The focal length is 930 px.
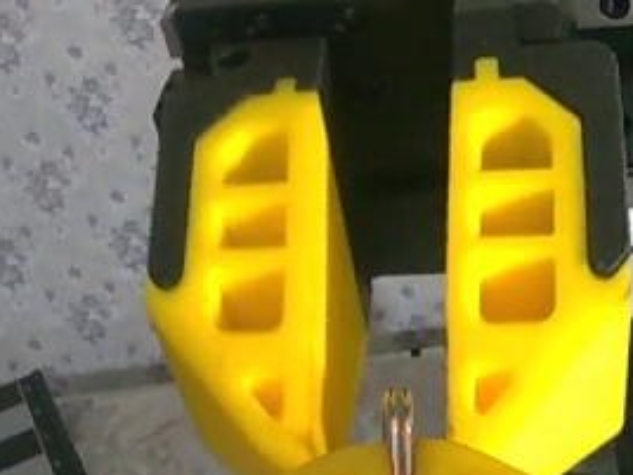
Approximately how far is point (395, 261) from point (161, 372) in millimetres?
720

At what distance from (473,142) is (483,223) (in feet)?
0.043

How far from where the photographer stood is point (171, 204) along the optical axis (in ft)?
0.474

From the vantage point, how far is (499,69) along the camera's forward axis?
14.4 centimetres

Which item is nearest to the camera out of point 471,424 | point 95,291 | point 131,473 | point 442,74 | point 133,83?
point 471,424

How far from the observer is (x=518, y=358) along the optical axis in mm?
121

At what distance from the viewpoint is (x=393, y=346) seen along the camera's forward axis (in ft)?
2.757

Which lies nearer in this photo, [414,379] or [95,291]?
[414,379]

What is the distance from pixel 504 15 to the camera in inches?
5.85

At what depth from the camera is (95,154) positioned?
0.801 m

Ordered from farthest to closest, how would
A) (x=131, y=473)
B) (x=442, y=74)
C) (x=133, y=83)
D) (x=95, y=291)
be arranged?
(x=95, y=291), (x=133, y=83), (x=131, y=473), (x=442, y=74)

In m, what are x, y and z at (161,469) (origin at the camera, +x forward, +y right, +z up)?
(0.690, -0.110, -0.164)

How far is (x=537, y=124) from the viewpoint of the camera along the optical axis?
0.138 meters

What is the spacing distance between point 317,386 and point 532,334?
3.0cm

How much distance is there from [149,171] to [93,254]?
0.320ft

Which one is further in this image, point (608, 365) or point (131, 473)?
point (131, 473)

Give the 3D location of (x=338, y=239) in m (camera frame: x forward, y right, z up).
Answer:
(0.151, 0.004, 0.000)

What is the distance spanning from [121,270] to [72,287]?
0.050 meters

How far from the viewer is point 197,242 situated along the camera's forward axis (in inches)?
5.49

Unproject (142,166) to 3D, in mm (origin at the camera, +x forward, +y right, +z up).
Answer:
(801, -147, 62)

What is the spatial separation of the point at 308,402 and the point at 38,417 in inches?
24.77

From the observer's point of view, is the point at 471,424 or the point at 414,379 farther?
the point at 414,379

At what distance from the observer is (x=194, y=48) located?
0.553 feet
